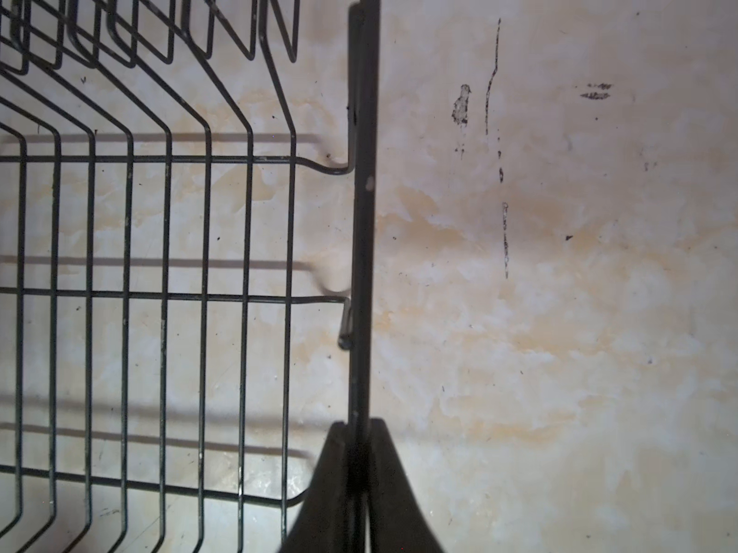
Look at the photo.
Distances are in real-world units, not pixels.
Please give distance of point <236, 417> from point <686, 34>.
33.9 cm

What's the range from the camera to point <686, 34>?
17.8 cm

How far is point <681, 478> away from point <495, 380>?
11.0 cm

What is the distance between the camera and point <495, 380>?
18.8 cm

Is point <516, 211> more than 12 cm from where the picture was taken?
yes

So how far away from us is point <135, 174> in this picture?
19.7 cm

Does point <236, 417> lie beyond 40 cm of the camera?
no

